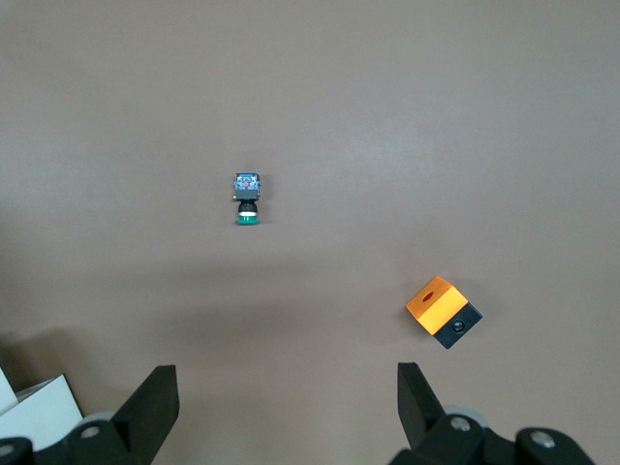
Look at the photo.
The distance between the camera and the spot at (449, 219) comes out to sixty centimetres.
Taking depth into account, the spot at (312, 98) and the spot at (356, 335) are thirty-nine centimetres apart.
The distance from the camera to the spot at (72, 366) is sixty-four centimetres.
